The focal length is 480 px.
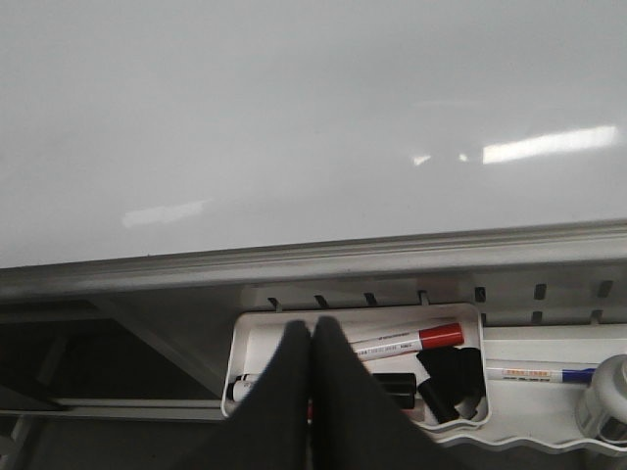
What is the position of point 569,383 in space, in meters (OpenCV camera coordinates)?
(0.177, 0.112, 0.341)

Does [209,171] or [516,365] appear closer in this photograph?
[209,171]

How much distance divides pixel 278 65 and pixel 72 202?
0.148m

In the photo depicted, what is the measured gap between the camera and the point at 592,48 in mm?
206

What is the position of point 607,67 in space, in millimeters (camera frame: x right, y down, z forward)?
(123, -67, 205)

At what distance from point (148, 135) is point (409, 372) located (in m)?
0.242

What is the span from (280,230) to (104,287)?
0.113 m

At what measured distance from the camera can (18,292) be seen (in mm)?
303

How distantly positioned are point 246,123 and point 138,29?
7.7cm

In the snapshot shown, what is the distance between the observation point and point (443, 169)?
230mm

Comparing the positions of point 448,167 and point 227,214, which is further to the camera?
point 227,214

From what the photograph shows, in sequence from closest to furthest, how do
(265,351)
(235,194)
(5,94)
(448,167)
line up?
1. (448,167)
2. (235,194)
3. (5,94)
4. (265,351)

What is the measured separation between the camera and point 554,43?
0.209 m

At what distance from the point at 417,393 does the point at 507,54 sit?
0.776ft

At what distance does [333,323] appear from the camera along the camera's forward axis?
10.1cm

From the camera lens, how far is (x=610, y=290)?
31.5 cm

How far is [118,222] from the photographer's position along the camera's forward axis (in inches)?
11.01

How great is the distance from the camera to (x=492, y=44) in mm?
216

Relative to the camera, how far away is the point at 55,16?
0.869ft

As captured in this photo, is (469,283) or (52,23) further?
(469,283)

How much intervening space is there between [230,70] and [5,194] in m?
0.168

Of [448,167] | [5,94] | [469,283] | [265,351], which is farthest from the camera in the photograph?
[265,351]

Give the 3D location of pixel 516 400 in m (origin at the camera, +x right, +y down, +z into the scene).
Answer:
(0.141, 0.124, 0.341)
